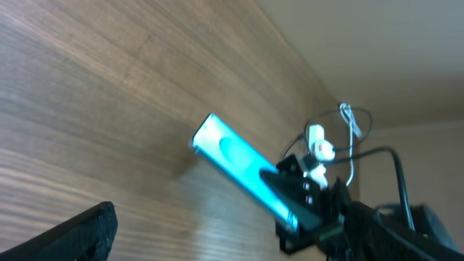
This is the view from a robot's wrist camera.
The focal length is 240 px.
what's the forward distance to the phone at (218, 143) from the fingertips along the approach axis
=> 14.7 centimeters
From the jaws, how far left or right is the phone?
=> 1.5 centimeters left
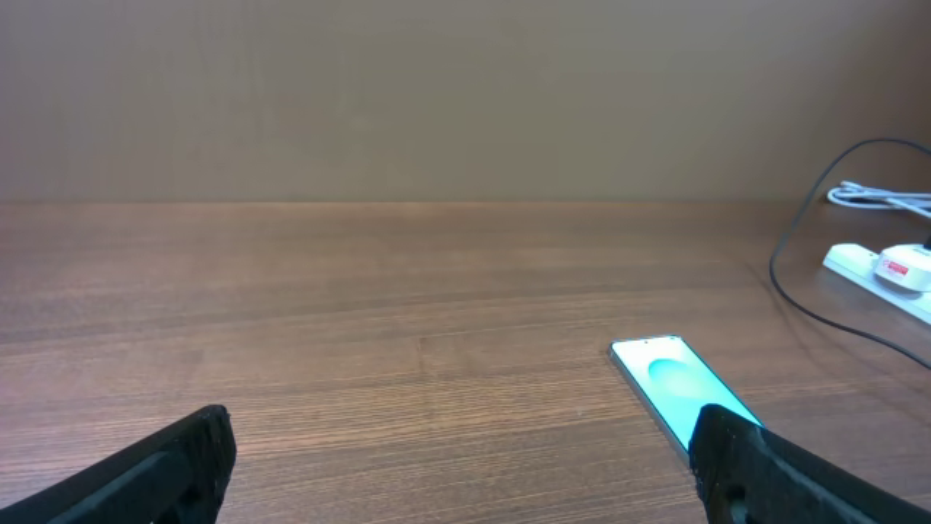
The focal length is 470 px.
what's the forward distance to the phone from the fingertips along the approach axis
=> 21.0 centimeters
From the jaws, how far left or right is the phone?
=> 15.7 centimeters right
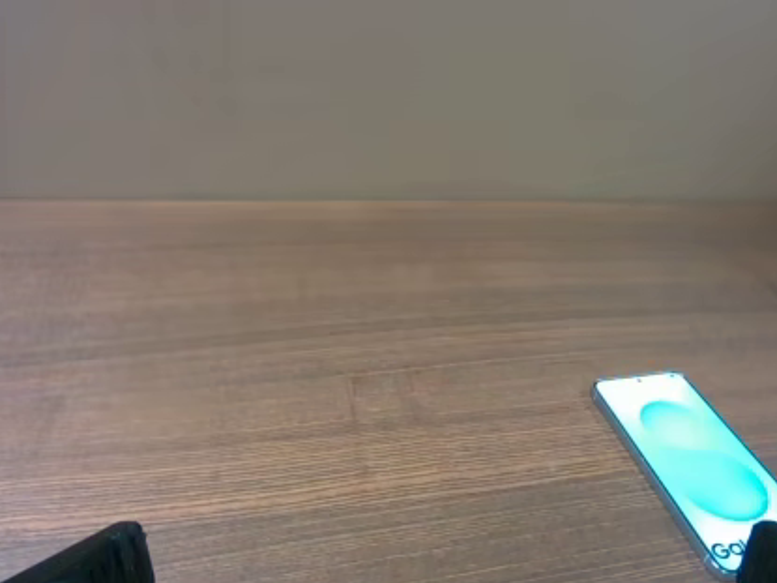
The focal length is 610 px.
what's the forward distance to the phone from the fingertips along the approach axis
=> 19.1 centimeters
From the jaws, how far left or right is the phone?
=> 14.6 centimeters right
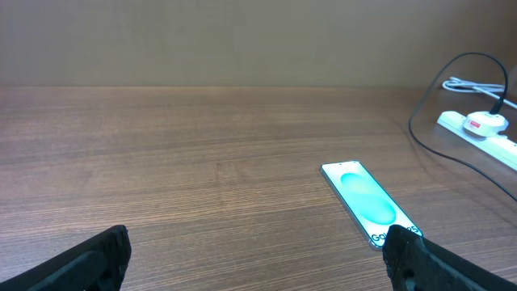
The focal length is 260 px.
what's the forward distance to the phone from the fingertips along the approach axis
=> 18.8 centimeters
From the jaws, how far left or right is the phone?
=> 14.7 centimeters right
